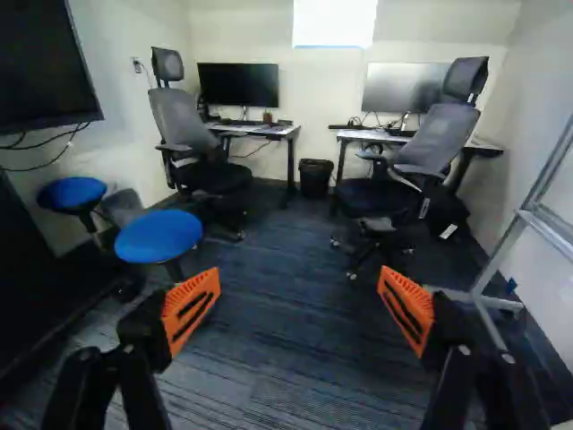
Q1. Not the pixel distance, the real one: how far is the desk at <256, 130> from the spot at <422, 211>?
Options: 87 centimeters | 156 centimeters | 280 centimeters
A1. 156 centimeters

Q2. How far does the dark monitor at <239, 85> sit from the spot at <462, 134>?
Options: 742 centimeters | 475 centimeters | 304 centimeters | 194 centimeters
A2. 194 centimeters

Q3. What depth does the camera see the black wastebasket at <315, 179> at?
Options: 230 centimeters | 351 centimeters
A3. 230 centimeters

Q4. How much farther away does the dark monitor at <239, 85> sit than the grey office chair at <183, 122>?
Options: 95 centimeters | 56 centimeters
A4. 56 centimeters

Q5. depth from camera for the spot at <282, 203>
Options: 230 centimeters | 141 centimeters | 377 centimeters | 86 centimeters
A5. 230 centimeters

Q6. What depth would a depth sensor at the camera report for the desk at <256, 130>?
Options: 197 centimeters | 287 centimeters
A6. 197 centimeters

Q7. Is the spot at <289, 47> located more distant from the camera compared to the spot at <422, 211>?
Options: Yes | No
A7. Yes

